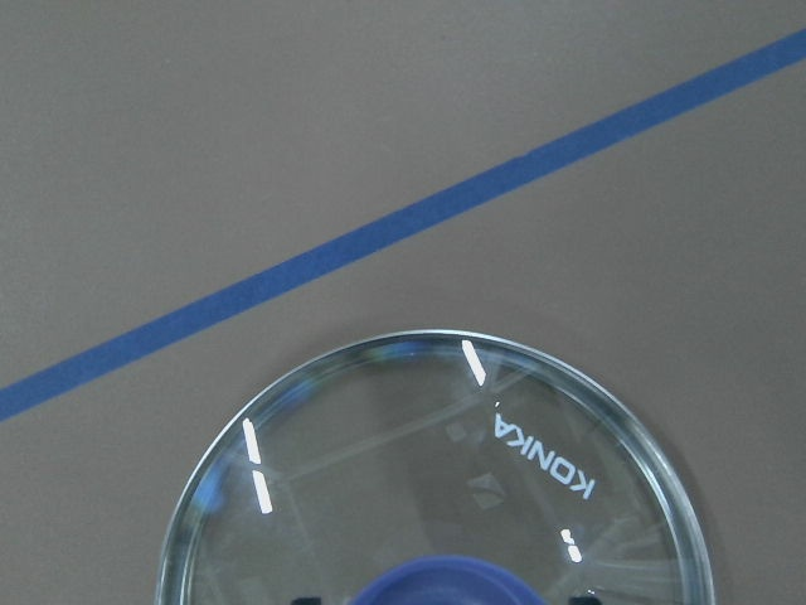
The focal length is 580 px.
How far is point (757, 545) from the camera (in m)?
0.20
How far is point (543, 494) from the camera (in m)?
0.20
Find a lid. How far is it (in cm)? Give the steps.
Pixel: (455, 466)
Edge pixels: (197, 468), (670, 468)
Size in the image = 670 − 197 = 473 px
Real size ≈ 15.9 cm
Distance from the camera = focal length × real size ÷ size in the image = 580 × 15.9 ÷ 473 = 19.5 cm
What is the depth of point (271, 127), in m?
0.21
